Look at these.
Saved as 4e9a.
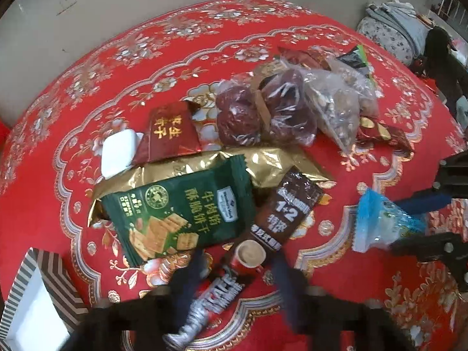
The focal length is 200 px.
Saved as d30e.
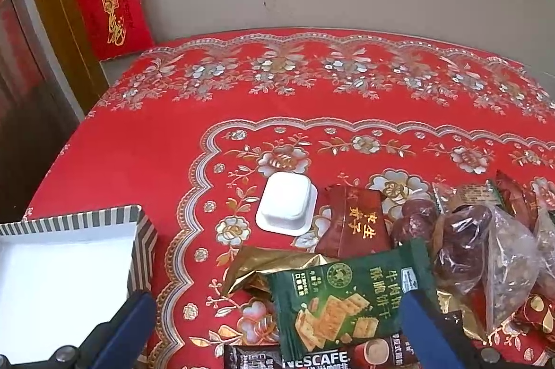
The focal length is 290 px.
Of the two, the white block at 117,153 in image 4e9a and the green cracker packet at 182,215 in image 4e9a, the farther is the white block.
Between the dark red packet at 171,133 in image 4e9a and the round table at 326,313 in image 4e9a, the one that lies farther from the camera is the dark red packet.
